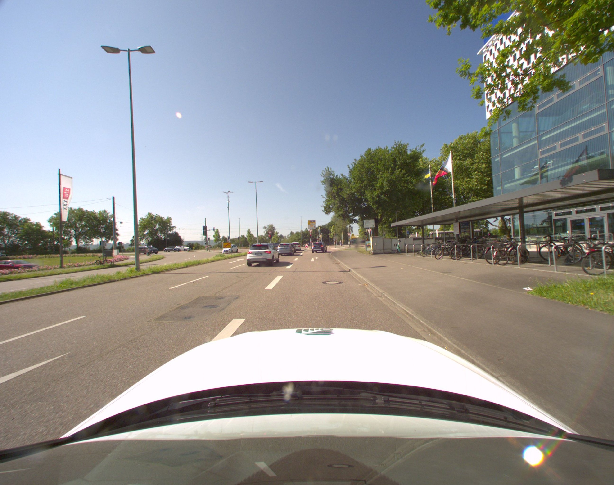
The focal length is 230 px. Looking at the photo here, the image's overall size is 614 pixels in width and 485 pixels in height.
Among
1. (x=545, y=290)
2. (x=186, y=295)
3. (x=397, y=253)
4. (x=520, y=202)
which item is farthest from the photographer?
(x=397, y=253)

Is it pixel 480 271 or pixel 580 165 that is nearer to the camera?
pixel 480 271

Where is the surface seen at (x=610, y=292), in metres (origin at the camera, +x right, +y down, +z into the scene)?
(6.08, 1.03, 4.67)

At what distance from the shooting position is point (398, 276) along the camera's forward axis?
8666mm

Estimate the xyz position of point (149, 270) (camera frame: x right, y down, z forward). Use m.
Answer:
(-8.78, 1.57, 12.48)

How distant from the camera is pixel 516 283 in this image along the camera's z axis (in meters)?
6.30

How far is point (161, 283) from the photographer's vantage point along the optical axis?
31.0ft

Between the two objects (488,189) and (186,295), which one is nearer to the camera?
(186,295)

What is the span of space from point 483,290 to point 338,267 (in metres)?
8.28

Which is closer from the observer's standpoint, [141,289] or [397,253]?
[141,289]

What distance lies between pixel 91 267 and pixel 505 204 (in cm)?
3369

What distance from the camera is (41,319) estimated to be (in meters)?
4.95

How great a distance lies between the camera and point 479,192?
4086cm

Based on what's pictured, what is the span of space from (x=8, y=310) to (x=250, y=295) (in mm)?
5844

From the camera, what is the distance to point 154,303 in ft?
20.2

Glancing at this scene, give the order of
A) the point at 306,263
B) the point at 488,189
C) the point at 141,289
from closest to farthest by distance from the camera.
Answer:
1. the point at 141,289
2. the point at 306,263
3. the point at 488,189

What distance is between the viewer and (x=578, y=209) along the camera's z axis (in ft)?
66.1

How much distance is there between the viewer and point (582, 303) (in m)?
4.28

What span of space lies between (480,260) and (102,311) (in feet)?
48.5

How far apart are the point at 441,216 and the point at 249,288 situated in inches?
438

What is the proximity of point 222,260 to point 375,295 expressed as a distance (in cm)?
1827

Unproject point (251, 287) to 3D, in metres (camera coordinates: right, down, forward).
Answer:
(-2.10, 1.61, 8.05)

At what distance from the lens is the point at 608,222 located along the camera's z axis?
717 inches
